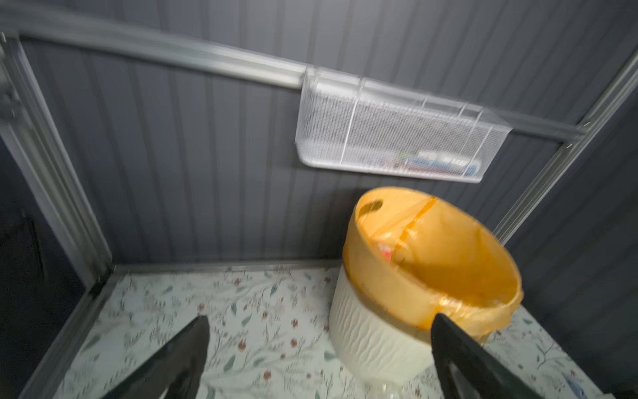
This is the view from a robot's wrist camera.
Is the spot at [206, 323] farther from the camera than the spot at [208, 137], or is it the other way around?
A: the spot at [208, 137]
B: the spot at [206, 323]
A
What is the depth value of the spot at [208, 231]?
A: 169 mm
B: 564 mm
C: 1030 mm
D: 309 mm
B
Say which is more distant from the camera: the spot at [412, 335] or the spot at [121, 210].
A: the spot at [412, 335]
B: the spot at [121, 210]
B
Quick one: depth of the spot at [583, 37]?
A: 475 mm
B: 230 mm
A
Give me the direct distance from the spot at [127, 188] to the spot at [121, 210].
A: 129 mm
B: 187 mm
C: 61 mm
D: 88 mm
C
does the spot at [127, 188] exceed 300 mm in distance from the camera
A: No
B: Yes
B
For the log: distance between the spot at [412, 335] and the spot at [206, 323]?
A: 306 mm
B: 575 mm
A
